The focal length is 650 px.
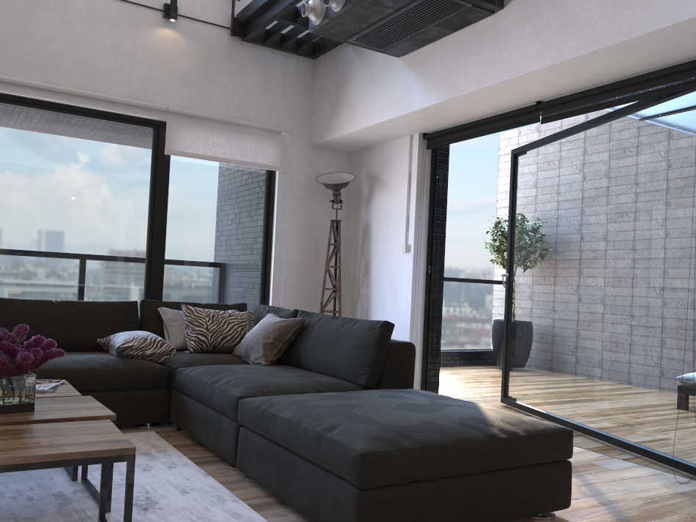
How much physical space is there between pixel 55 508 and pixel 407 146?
11.8 feet

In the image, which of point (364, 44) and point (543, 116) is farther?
point (364, 44)

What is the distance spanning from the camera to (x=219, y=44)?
16.9 ft

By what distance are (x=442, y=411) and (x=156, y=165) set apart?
3.27 meters

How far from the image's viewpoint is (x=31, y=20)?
444 centimetres

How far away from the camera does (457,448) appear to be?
7.26ft

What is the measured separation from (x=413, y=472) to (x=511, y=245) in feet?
11.2

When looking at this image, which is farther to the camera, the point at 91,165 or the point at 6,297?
the point at 91,165

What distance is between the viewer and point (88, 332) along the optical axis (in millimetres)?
4091

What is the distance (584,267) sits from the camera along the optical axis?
169 inches

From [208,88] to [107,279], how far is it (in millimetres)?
1677

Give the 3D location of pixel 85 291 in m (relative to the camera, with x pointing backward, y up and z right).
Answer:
(-4.68, -0.22, -1.90)

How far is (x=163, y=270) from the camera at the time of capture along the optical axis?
4962 millimetres

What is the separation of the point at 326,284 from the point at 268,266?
0.55m

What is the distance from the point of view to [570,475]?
99.1 inches

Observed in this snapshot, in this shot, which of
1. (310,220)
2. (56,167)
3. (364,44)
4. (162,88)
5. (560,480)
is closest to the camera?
(560,480)

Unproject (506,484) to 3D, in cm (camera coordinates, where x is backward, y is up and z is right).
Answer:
(-233, -80, 57)

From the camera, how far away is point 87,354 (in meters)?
3.83

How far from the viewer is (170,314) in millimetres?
4318

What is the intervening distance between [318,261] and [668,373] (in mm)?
2946

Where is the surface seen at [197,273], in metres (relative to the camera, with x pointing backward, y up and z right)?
(-5.13, -0.10, -1.19)

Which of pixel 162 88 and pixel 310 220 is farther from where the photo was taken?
pixel 310 220

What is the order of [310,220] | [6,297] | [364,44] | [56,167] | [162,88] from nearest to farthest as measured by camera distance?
[6,297] < [364,44] < [56,167] < [162,88] < [310,220]
